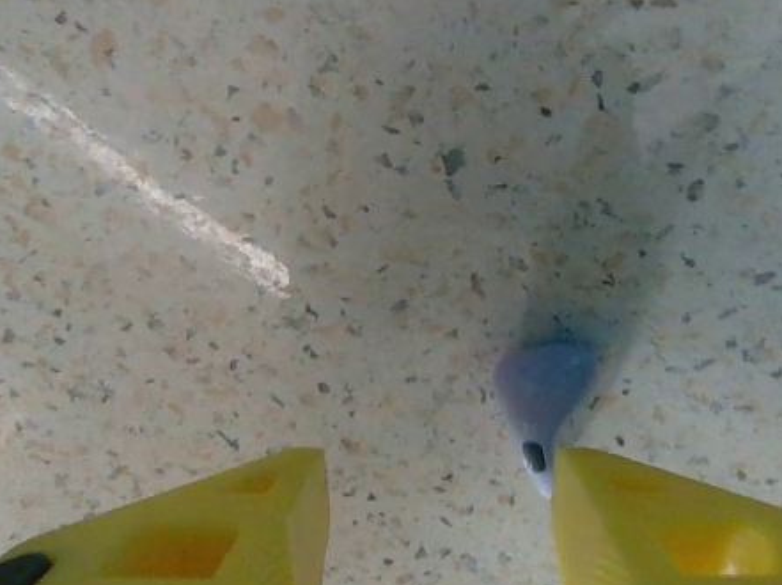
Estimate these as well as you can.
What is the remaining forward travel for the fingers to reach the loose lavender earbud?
0.6in
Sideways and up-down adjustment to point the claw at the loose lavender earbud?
0.7in to the right, 0.0in up
